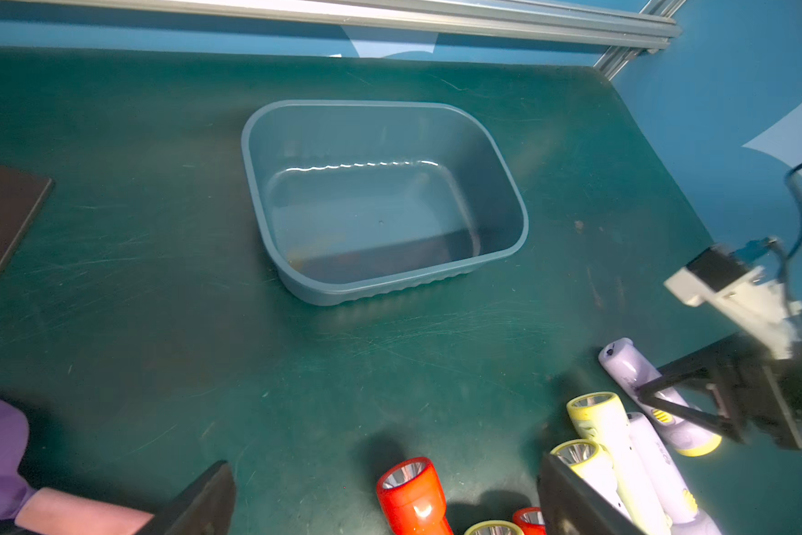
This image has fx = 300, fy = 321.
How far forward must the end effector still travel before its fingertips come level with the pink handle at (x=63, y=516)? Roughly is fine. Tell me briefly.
3cm forward.
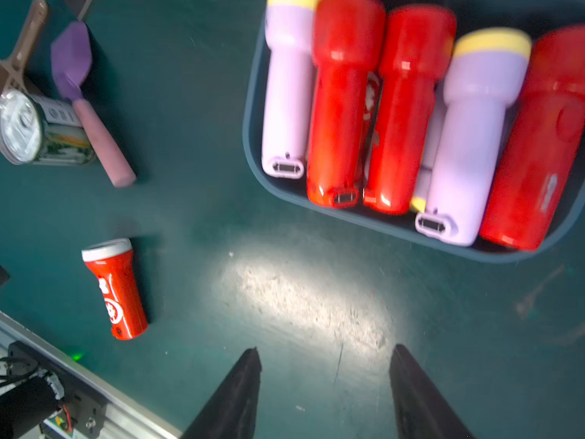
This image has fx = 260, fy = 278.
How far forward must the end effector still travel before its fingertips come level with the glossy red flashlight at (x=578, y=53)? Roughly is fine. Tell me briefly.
11cm forward.
